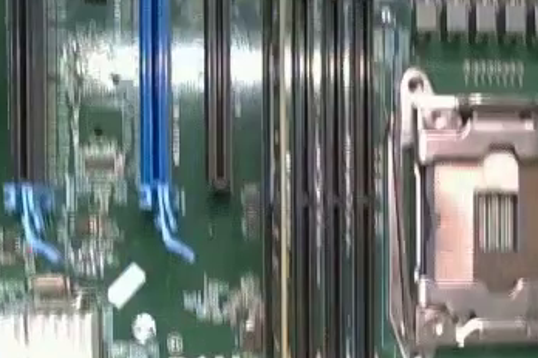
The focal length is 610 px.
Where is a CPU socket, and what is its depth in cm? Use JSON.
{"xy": [490, 175], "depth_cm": 21.1}
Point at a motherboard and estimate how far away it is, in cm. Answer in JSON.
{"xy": [308, 161], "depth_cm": 20.6}
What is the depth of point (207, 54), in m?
0.202
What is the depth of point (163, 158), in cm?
19.5
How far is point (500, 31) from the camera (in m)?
0.211
